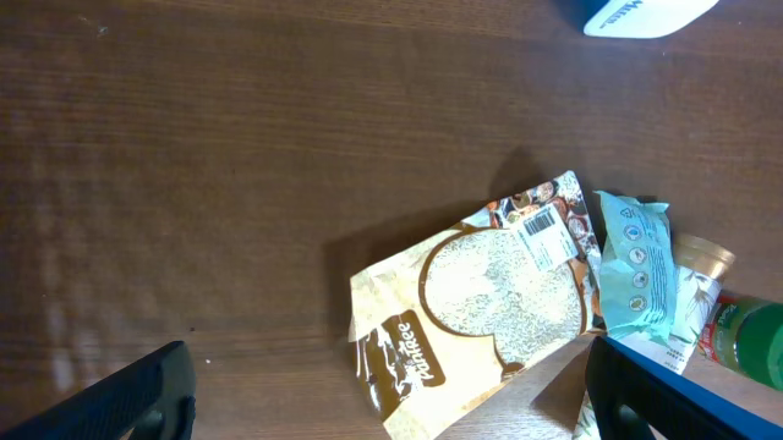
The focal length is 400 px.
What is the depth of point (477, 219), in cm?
33.0
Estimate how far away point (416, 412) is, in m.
0.318
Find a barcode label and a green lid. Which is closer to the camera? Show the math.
Barcode label: at (542, 220), depth ≈ 33.2 cm
Green lid: at (760, 341), depth ≈ 30.1 cm
Compare the depths: 30.1 < 33.2
Closer: green lid
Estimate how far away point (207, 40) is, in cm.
30.0
